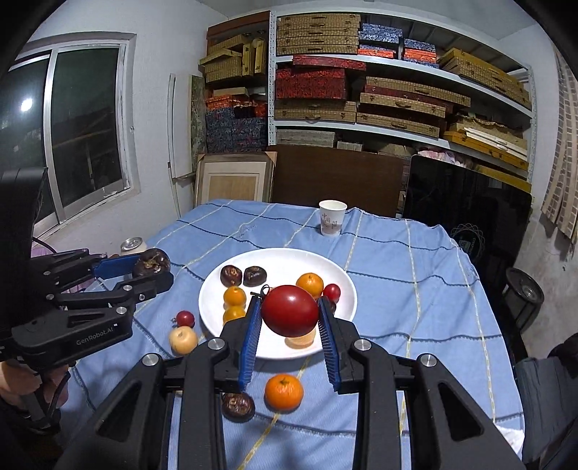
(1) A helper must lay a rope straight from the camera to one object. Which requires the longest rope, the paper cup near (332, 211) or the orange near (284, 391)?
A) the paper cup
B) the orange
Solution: A) the paper cup
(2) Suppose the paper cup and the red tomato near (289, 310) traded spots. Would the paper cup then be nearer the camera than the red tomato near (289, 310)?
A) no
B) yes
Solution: B) yes
